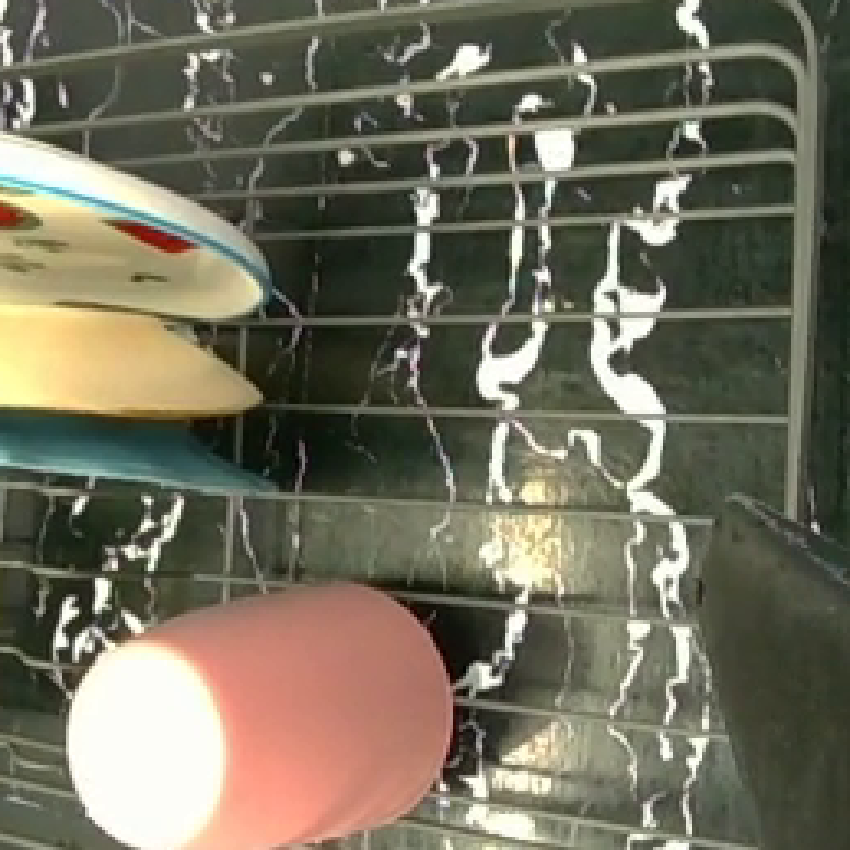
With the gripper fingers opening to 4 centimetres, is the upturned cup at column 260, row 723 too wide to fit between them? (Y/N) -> Y.
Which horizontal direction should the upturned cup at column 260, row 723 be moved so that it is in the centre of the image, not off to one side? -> Right.
